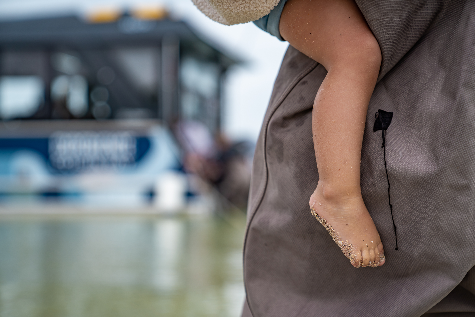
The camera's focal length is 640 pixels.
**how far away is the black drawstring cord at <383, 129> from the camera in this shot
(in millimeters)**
It's roughly 866mm from the lens.

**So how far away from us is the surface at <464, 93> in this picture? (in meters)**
Depth: 0.823m.

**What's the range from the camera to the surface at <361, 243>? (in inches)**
Somewhere near 33.4in.

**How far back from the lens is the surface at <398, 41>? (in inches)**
The surface at <398, 41> sits about 33.8in away.

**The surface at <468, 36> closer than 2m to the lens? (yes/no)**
Yes

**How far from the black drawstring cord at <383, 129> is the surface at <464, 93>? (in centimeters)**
~11.3cm

